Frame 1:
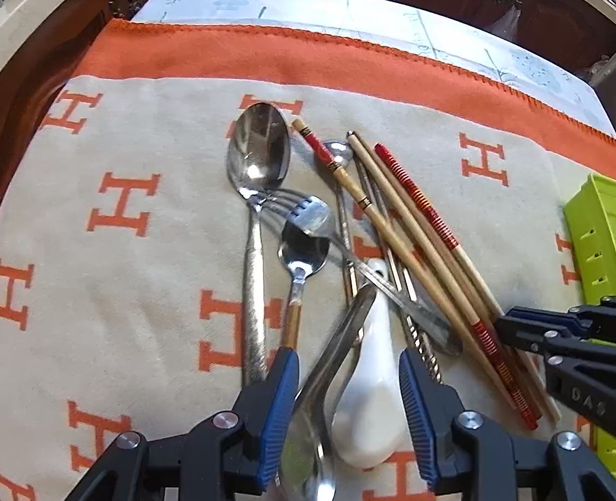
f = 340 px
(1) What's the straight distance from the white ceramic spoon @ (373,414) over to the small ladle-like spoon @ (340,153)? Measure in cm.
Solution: 16.2
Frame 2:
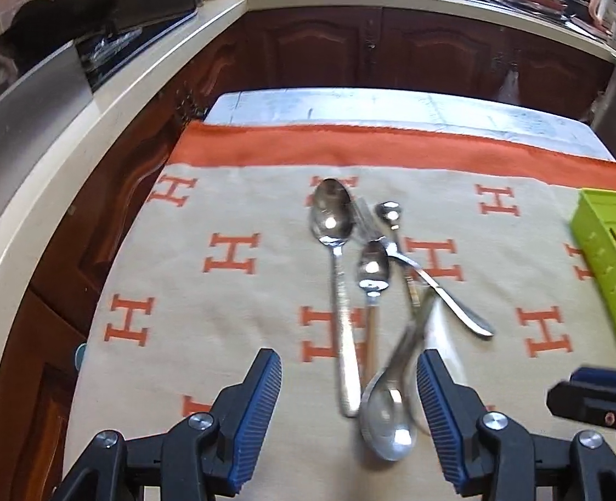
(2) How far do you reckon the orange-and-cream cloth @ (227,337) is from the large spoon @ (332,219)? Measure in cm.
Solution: 13.0
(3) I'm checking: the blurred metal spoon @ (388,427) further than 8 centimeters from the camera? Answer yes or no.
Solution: Yes.
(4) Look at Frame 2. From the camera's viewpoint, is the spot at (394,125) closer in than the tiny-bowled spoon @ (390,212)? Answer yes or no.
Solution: No.
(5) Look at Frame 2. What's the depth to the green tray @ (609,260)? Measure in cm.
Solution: 22.2
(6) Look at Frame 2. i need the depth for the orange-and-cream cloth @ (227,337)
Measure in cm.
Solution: 24.2
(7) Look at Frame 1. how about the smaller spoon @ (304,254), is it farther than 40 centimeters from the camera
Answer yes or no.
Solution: No.
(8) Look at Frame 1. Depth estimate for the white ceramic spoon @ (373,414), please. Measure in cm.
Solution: 15.3
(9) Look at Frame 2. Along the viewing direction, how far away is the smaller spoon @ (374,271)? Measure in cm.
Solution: 26.6
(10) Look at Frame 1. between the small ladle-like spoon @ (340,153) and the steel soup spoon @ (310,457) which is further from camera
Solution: small ladle-like spoon
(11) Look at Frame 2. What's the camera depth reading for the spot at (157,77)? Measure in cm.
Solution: 39.6
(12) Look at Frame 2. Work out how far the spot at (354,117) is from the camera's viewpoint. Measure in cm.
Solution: 42.7
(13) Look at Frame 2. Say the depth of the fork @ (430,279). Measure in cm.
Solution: 25.7
